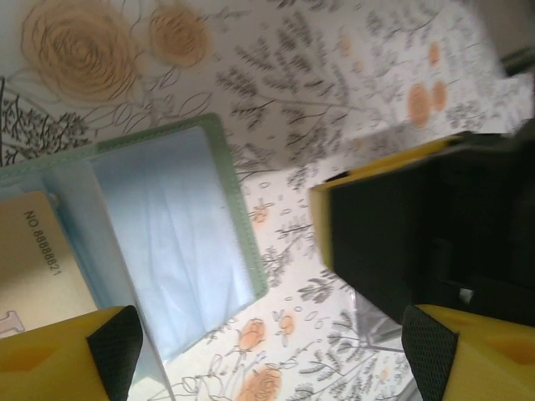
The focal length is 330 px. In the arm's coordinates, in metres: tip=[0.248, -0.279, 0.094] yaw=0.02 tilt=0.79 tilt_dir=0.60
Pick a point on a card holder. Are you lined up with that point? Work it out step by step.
Card holder: pixel (175, 242)
Spot straight below the gripper: (176, 271)
Error right in the image ≈ 0.000 m
Error up in the image ≈ 0.013 m
Image right, in the arm's axes = (cos(yaw), sin(yaw)) = (cos(0.02), sin(0.02)) = (1.000, 0.020)
Image up, in the arm's axes = (-sin(yaw), cos(yaw)) = (-0.020, 1.000)
Move = error right × image right + error up × image up = 0.000 × (1.000, 0.020) + 0.013 × (-0.020, 1.000) = (0.000, 0.013) m
New position = tip + move = (0.248, -0.279) + (0.000, 0.013) = (0.248, -0.266) m
Length of the move = √(0.000² + 0.013²) = 0.013 m
Lined up (within 0.02 m)? 0.013 < 0.02, so yes
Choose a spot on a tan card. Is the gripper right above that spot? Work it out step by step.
Tan card: pixel (38, 255)
Spot straight below the gripper: (176, 271)
Error right in the image ≈ -0.051 m
Error up in the image ≈ 0.015 m
Image right, in the arm's axes = (cos(yaw), sin(yaw)) = (cos(0.02), sin(0.02)) = (1.000, 0.020)
Image up, in the arm's axes = (-sin(yaw), cos(yaw)) = (-0.020, 1.000)
Move = error right × image right + error up × image up = -0.051 × (1.000, 0.020) + 0.015 × (-0.020, 1.000) = (-0.051, 0.014) m
New position = tip + move = (0.248, -0.279) + (-0.051, 0.014) = (0.197, -0.265) m
Length of the move = √((-0.051)² + 0.014²) = 0.053 m
Lined up (within 0.02 m)? 0.053 ≥ 0.02, so no
